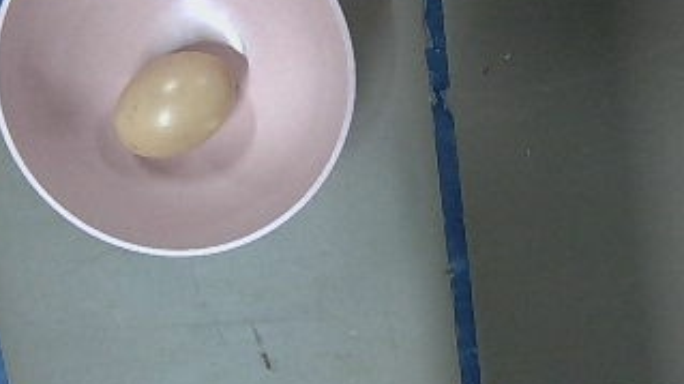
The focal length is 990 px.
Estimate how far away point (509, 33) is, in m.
0.465
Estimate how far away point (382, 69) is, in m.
0.470
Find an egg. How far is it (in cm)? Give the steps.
Position in the image: (179, 99)
Endpoints: (130, 148), (219, 59)
Size in the image = √((219 − 130)² + (148 − 59)²) = 126 px
Real size ≈ 5.6 cm
Distance = focal length × real size ÷ size in the image = 990 × 5.6 ÷ 126 = 44.0 cm
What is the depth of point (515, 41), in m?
0.466
